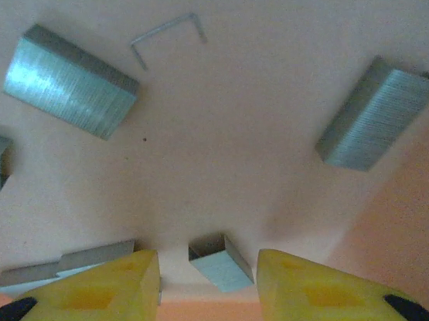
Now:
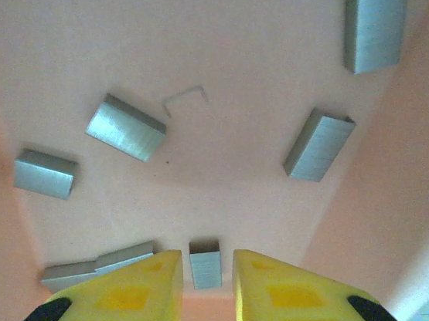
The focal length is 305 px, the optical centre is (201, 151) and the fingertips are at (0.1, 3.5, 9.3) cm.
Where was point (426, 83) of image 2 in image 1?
out of view
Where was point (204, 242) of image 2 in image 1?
[206, 241]
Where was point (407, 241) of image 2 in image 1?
out of view
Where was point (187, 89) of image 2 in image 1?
[172, 19]
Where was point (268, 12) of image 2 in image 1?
out of view
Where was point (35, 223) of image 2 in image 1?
out of view
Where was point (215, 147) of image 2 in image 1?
[217, 117]
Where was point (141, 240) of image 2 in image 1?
[117, 239]
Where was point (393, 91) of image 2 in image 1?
out of view
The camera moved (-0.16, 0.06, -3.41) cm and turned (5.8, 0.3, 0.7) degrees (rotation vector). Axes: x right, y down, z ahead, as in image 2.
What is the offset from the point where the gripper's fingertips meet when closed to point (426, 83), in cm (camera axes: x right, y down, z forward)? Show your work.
Match in image 1: out of view, so can't triangulate
Depth by eye: about 7.7 cm
Right of the camera = (x - centre x) * depth / focal length = (426 - 201) * 7.7 / 305 = 5.7 cm
Down from the camera = (y - centre y) * depth / focal length = (83 - 151) * 7.7 / 305 = -1.7 cm
Offset = (right, down, depth) - fingertips = (5.7, -1.7, 7.7) - (0.1, 3.5, 9.3) = (5.6, -5.2, -1.6) cm
Between the fingers? no
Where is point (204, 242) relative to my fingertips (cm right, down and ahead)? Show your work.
Match in image 1: (206, 241)
Lens distortion: small
Without the rotation = (206, 241) rotated by (-5.8, -0.3, -0.7) degrees = (206, 276)
Shift in y = 276 - 242 = 34 px
Pixels from centre = 276 - 151 = 125 px
Depth = (focal length * move down - pixels from centre * move ahead) / shift = (305 * 0.06 - 125 * (-3.41)) / 34 = (18.3 - (-426.25)) / 34 = 444.55 / 34 = 13.1 cm
Right of the camera = (x - centre x) * depth / focal length = (204 - 201) * 13.1 / 305 = 0.1 cm
Down from the camera = (y - centre y) * depth / focal length = (242 - 151) * 13.1 / 305 = 3.9 cm
Offset = (right, down, depth) - fingertips = (0.1, 3.9, 13.1) - (0.1, 3.5, 9.3) = (0.0, 0.4, 3.8) cm
Between the fingers? no
